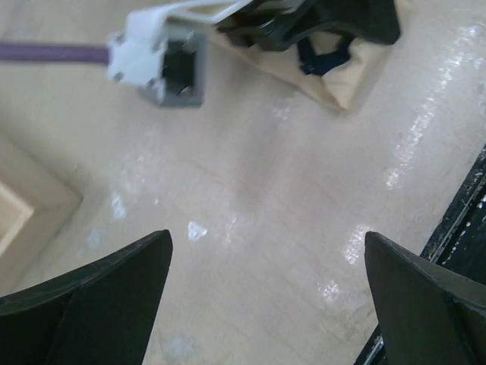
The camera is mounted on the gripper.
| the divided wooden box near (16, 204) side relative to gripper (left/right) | left |
